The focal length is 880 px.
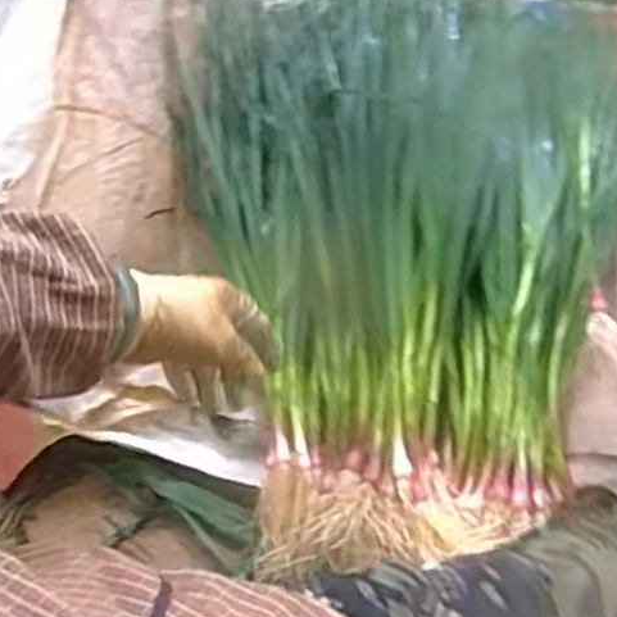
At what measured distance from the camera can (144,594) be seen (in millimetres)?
459

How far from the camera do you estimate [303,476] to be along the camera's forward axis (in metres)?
0.778

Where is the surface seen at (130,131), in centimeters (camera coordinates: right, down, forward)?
(-16.8, -17.1, 87.7)

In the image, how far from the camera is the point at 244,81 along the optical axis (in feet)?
3.201

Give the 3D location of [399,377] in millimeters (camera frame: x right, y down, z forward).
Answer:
(83, 61, 778)

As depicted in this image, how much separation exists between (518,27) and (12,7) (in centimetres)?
59.8

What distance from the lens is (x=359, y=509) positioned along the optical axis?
72.6 cm

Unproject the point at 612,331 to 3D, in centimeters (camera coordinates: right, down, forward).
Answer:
(27.7, 2.1, 77.2)

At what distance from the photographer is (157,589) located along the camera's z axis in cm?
46.3

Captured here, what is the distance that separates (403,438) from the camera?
756 millimetres

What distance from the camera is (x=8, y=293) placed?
457mm

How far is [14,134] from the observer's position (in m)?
0.924

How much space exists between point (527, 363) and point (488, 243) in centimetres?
12.2

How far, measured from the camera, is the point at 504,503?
73.1 centimetres

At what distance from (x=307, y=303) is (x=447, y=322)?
0.142 m
